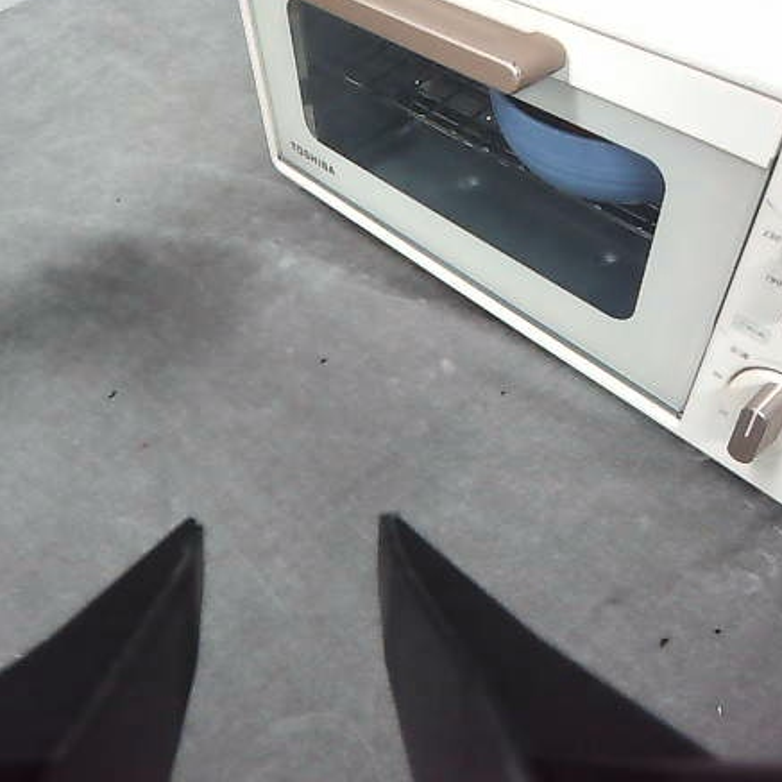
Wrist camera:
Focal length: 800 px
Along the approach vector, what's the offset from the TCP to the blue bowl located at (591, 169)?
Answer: 22.8cm
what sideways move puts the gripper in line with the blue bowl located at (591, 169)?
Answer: Right by 12.3cm
